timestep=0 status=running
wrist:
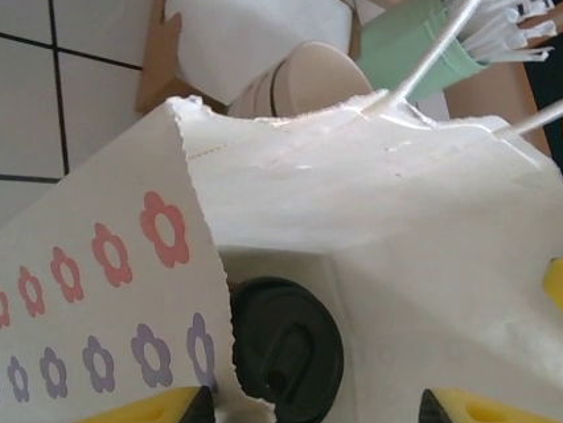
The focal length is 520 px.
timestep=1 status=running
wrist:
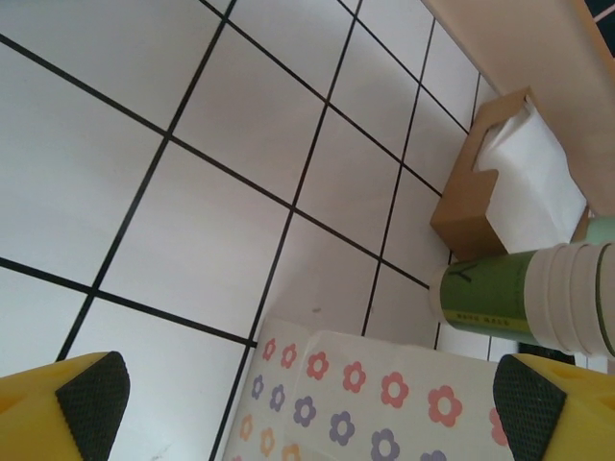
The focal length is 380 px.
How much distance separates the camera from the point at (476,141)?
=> Approximately 42.5 centimetres.
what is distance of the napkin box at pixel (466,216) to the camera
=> Approximately 35.4 centimetres.
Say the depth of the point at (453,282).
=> Approximately 35.0 centimetres.
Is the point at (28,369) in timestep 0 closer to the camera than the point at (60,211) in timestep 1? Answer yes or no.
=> Yes.
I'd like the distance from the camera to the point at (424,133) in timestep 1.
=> Approximately 39.4 centimetres.
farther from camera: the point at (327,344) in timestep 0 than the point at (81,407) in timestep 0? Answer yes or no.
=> Yes.
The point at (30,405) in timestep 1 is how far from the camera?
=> Approximately 6.7 centimetres.
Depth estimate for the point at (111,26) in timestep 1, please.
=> Approximately 21.8 centimetres.
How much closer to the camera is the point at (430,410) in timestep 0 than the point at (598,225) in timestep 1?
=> 40.4 centimetres.
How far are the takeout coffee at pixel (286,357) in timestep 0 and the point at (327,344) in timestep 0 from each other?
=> Approximately 2.6 centimetres.
